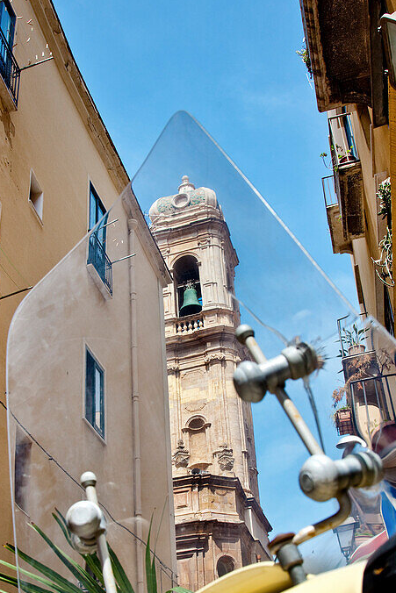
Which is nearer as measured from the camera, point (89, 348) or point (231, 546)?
point (231, 546)

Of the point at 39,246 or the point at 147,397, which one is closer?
the point at 147,397

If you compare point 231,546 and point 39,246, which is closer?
point 231,546

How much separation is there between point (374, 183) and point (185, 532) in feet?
38.2

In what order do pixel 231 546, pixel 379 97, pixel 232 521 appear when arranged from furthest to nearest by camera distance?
pixel 379 97, pixel 231 546, pixel 232 521

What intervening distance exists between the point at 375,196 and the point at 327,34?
271 cm

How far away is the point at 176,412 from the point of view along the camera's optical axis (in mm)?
2456

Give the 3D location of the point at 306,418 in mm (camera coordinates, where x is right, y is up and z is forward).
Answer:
(228, -260, 1643)

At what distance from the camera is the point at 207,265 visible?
2.42m

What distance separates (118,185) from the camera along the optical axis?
17.7 metres

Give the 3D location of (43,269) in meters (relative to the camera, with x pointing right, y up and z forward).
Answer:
(-2.46, 0.42, 12.27)

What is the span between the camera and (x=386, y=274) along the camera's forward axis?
474 inches

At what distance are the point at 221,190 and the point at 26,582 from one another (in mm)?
1119

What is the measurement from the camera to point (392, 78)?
7894mm

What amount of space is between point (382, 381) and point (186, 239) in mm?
825

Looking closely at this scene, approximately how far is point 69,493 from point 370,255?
14234 millimetres

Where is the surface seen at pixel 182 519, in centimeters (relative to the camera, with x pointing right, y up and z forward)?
(-4, -62, 210)

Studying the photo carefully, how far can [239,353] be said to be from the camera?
6.04 feet

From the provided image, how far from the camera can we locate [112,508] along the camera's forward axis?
1.84 m

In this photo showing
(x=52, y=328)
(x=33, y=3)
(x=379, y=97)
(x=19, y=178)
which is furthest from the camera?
(x=33, y=3)

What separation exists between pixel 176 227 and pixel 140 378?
0.44 m

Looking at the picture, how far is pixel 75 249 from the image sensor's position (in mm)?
2243

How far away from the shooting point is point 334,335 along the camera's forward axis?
176 centimetres
